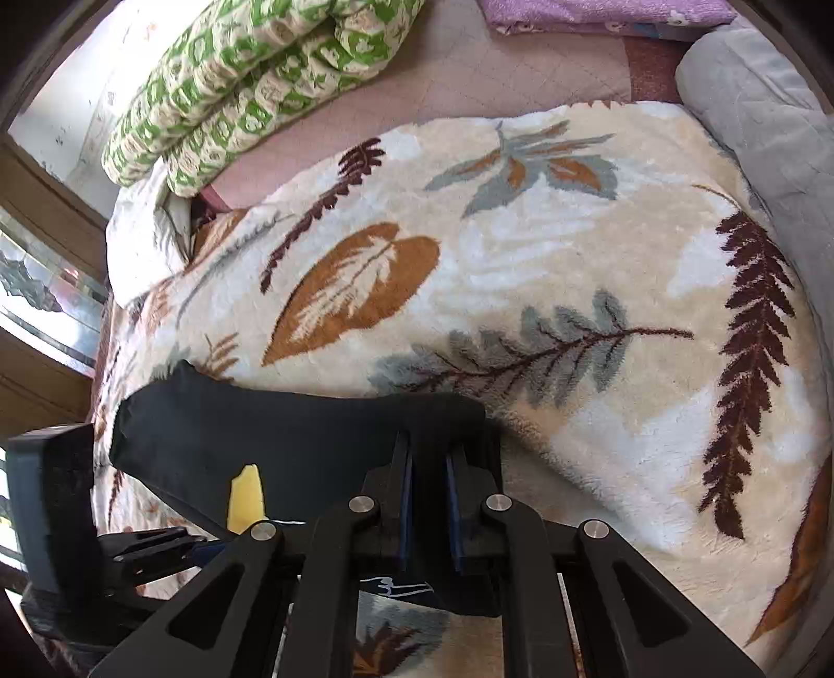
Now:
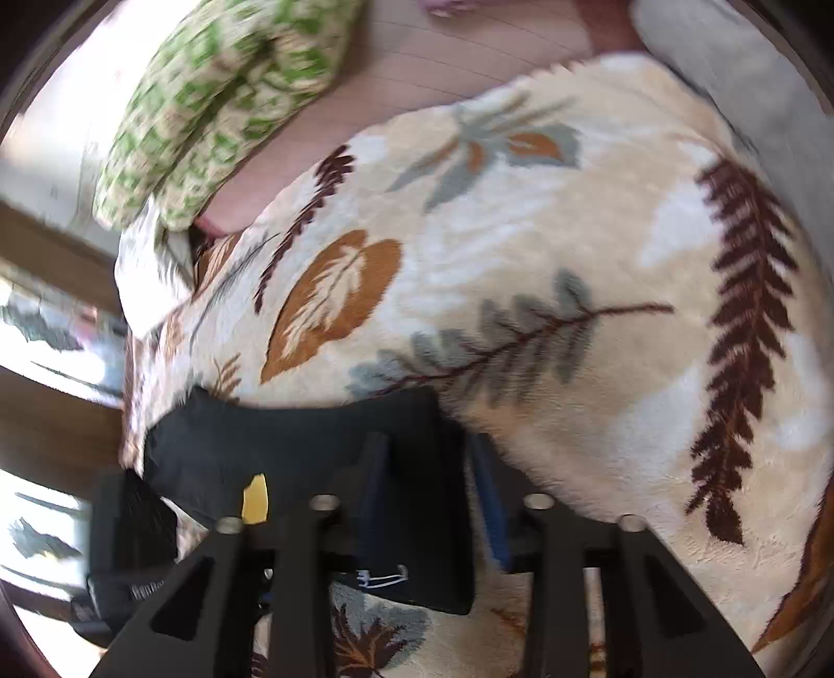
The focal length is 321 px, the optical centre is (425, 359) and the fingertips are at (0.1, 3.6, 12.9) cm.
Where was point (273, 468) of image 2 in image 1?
[271, 458]
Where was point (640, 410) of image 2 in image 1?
[665, 419]
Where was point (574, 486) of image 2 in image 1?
[609, 483]
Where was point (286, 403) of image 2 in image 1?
[293, 389]
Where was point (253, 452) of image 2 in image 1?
[247, 439]
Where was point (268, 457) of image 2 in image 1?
[266, 445]
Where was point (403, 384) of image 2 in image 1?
[442, 379]
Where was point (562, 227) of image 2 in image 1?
[600, 252]
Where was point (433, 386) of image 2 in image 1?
[474, 383]
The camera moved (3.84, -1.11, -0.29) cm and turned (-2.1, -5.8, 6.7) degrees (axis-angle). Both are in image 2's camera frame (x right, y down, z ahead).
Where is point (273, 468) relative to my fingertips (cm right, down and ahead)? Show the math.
Match in image 1: (271, 458)
Lens distortion: too large to triangulate
Depth by eye ~ 19.6 cm
Right of the camera ~ -10.6 cm
Down from the camera ~ 7.6 cm
From the fingertips = (right, down, depth) - fingertips = (-10.6, 7.6, 19.6) - (0.1, 3.6, 12.9) = (-10.7, 4.0, 6.7) cm
Between the fingers? no
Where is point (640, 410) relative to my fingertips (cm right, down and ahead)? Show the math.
Match in image 1: (665, 419)
Lens distortion: too large to triangulate
Depth by eye ~ 11.2 cm
Right of the camera ~ 9.1 cm
Down from the camera ~ 2.2 cm
From the fingertips = (right, down, depth) - fingertips = (9.1, 2.2, 11.2) - (0.1, 3.6, 12.9) = (9.0, -1.4, -1.7) cm
Between the fingers? no
